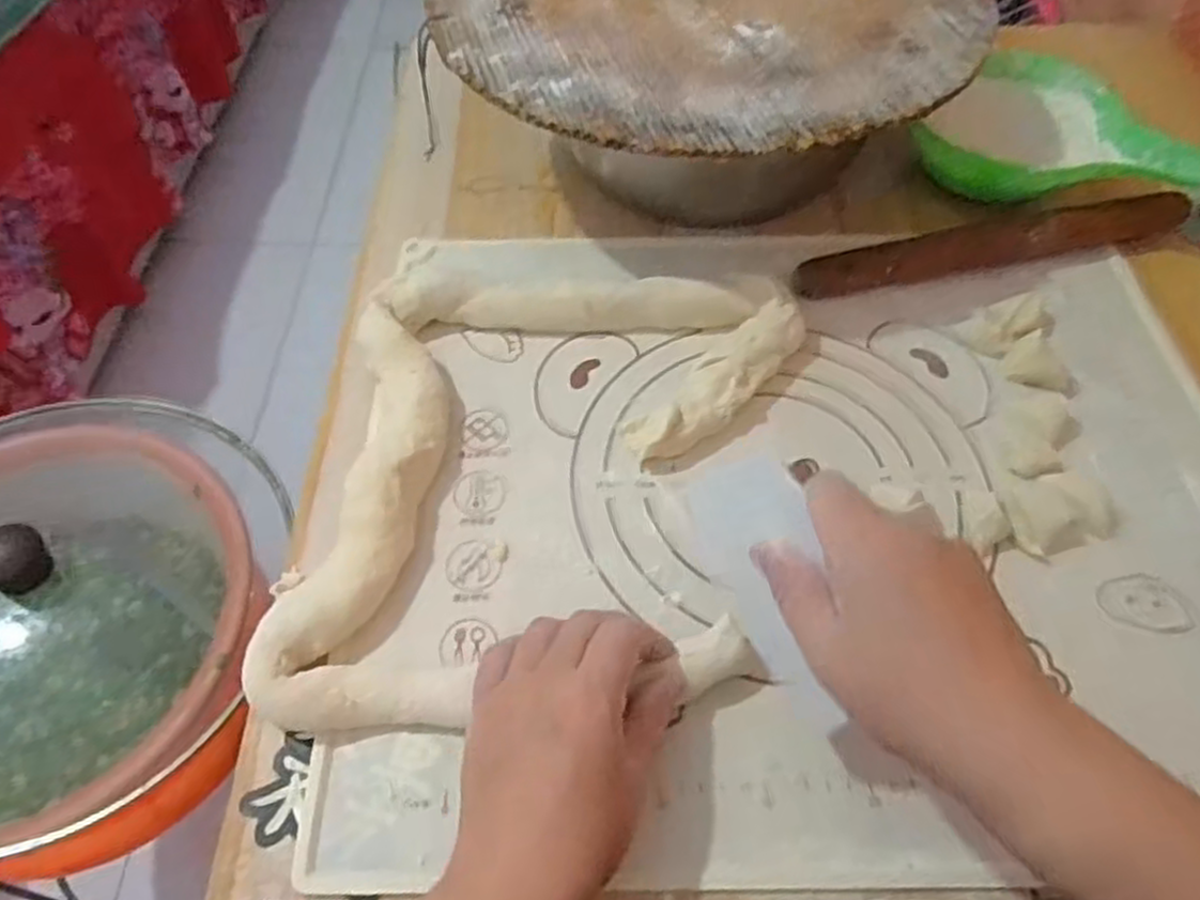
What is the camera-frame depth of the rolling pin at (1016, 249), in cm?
54.8
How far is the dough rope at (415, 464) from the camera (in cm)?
45.3
